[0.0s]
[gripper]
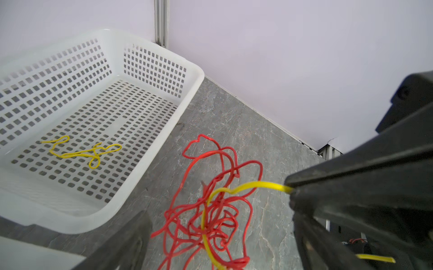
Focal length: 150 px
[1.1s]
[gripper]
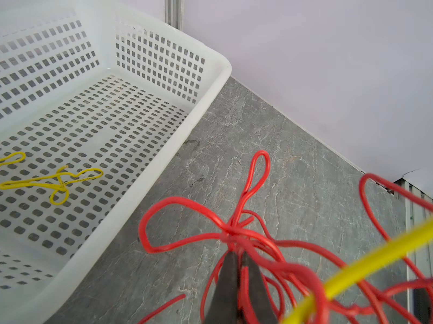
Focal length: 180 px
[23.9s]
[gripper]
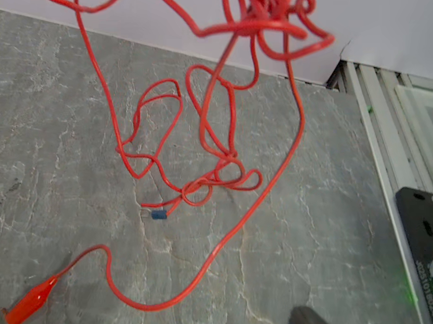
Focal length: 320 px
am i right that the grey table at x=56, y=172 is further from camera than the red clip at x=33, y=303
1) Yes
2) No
1)
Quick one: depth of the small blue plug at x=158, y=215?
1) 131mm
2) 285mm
2)
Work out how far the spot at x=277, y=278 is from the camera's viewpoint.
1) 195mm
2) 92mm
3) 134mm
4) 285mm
4)
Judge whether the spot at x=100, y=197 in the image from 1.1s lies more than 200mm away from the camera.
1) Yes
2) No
1)
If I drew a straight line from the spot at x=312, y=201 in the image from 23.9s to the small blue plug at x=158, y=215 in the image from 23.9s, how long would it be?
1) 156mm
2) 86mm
1)
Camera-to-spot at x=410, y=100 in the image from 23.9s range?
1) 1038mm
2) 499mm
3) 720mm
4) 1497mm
2)
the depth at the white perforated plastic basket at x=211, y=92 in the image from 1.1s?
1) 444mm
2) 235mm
2)
